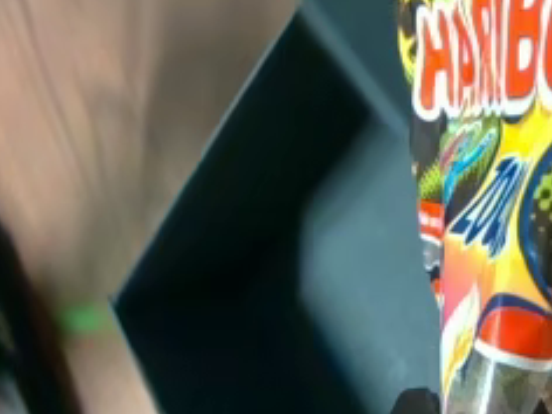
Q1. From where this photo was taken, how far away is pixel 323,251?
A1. Close to 39.0 cm.

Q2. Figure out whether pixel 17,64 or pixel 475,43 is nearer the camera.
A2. Pixel 475,43 is closest.

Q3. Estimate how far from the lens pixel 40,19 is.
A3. It's 63.2 cm away.

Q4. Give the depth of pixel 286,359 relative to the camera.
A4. Depth: 40.2 cm.

